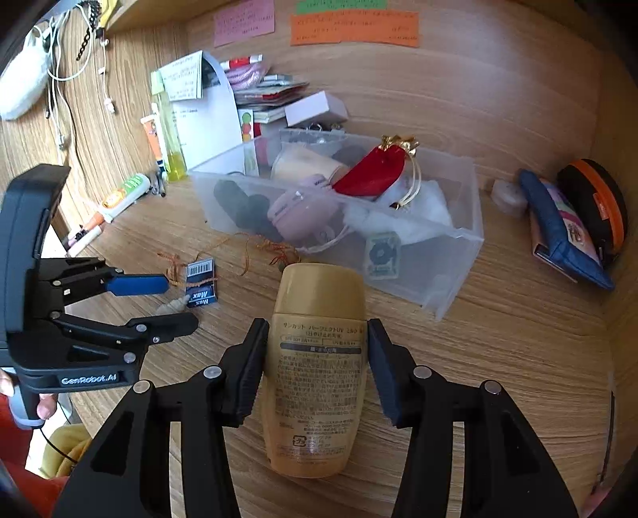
From the lens, the yellow lotion bottle at pixel <319, 359> is about 9 cm away.
The surface at <344, 249> sits 18 cm from the camera.
In this image, the depth of the surface at <151, 238> is roughly 26 cm.
In this photo, of the surface at <393, 441> and the surface at <176, 163>, the one closer to the camera is the surface at <393, 441>.
The camera is separated from the surface at <175, 277> by 21 cm.
